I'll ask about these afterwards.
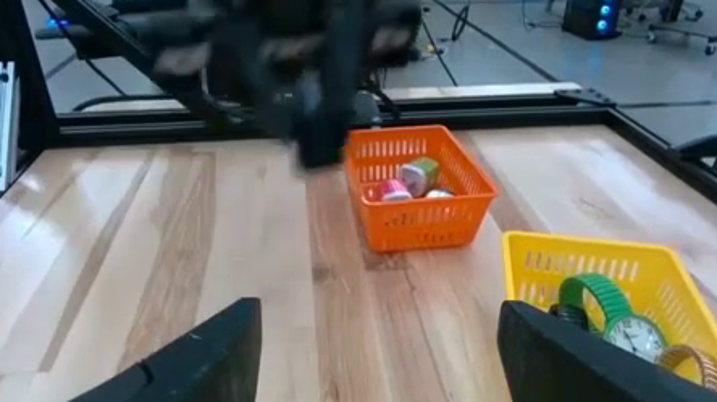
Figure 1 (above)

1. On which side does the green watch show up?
right
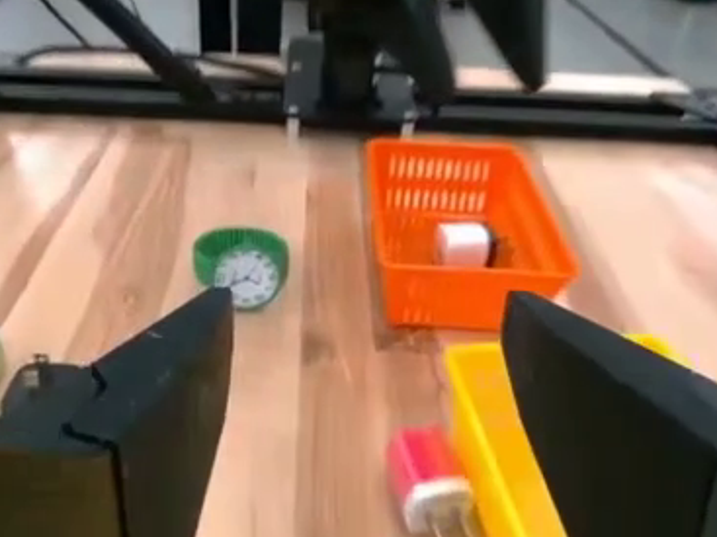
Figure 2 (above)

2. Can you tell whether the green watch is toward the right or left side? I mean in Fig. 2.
left
